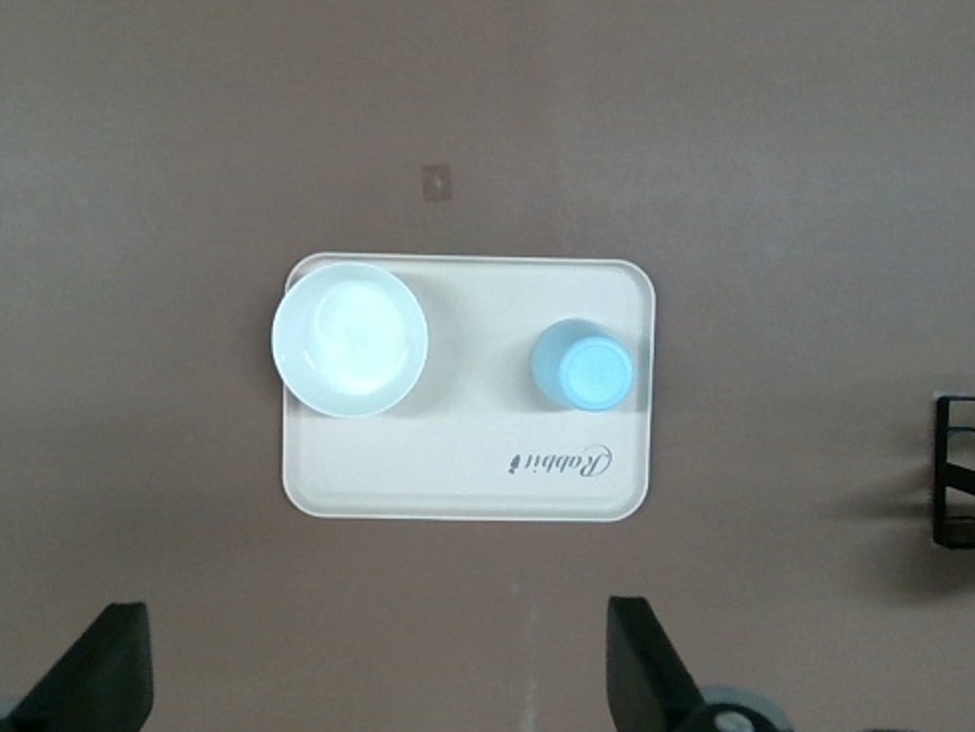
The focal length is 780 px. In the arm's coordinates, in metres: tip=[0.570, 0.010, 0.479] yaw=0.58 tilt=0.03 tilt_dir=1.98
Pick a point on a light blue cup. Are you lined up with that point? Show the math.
Light blue cup: pixel (581, 367)
Spot straight below the gripper: (416, 369)
Error right in the image ≈ 0.119 m
Error up in the image ≈ 0.005 m
Image right, in the arm's axes = (cos(yaw), sin(yaw)) = (cos(0.58), sin(0.58)) = (0.836, 0.548)
Image up, in the arm's axes = (-sin(yaw), cos(yaw)) = (-0.548, 0.836)
Move = error right * image right + error up * image up = 0.119 * (0.836, 0.548) + 0.005 * (-0.548, 0.836) = (0.097, 0.069) m
Target = tip + move = (0.570, 0.010) + (0.097, 0.069) = (0.667, 0.079) m
Distance to move = sqrt(0.097^2 + 0.069^2) = 0.119 m
Lined up (within 0.02 m)? 0.119 >= 0.02, so no
